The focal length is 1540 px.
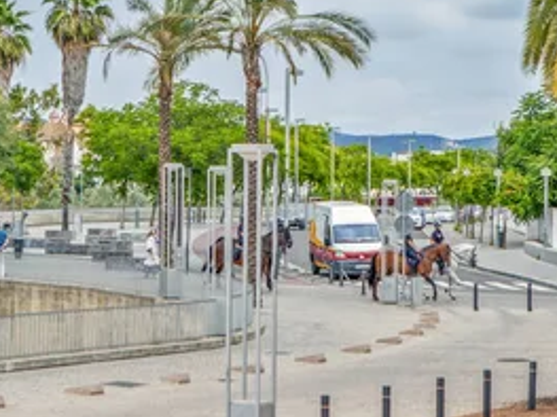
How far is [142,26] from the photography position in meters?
44.9

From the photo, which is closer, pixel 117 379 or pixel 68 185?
pixel 117 379

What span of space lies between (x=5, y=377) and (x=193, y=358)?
3979 mm

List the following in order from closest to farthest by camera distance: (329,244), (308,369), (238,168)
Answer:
(308,369) < (329,244) < (238,168)

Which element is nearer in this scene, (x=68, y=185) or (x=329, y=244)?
(x=329, y=244)

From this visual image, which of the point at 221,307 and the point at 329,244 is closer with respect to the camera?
the point at 221,307

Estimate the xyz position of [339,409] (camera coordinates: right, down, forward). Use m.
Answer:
(0.82, 2.69, 20.66)

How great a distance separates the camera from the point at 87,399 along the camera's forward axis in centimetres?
2214

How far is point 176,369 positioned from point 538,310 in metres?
16.0

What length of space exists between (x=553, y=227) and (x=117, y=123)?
73.8 ft

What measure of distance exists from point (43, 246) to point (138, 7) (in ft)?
41.4

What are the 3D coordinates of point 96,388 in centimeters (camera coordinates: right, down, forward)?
(-267, 264, 2268)

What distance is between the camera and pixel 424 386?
76.6ft

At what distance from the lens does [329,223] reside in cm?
5169

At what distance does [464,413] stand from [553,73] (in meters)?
5.54

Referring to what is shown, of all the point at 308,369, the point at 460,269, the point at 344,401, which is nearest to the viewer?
the point at 344,401

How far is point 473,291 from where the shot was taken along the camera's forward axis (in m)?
43.3

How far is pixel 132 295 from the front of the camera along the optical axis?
35190 millimetres

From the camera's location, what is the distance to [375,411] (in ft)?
67.1

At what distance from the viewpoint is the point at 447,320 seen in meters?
35.8

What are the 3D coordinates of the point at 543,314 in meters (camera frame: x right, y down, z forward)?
(6.54, 2.61, 38.05)

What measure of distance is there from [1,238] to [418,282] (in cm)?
1208

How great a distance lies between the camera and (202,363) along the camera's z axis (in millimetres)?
26766
